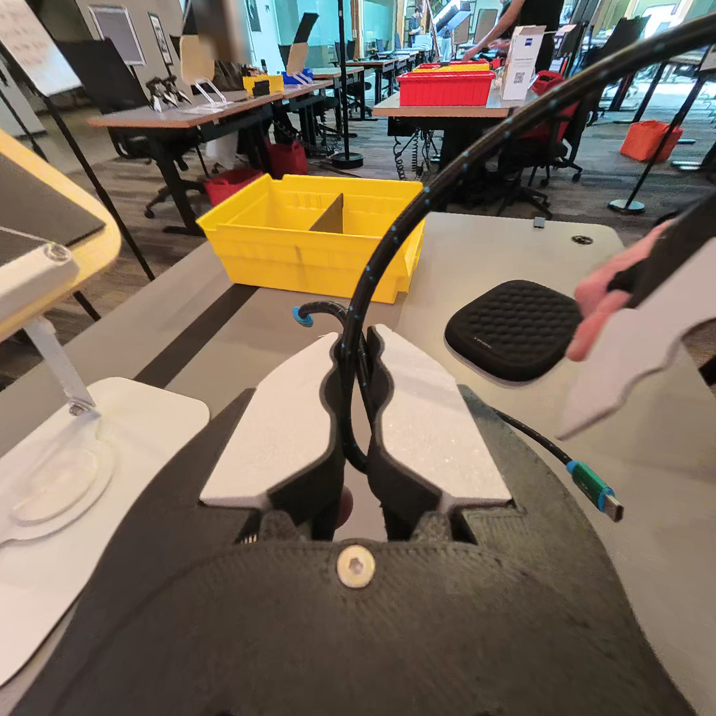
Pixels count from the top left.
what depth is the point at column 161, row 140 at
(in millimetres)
The point at column 161, row 140 sits about 1935 mm away.

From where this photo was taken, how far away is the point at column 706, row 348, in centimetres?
Depth: 135.9 cm.

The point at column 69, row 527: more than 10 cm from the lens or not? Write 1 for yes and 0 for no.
1

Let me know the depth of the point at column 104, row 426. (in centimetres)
Around 30.6 cm.

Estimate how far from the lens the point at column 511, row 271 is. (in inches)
Around 19.0 in.

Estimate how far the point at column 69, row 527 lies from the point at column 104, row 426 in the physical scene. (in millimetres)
roughly 96 mm

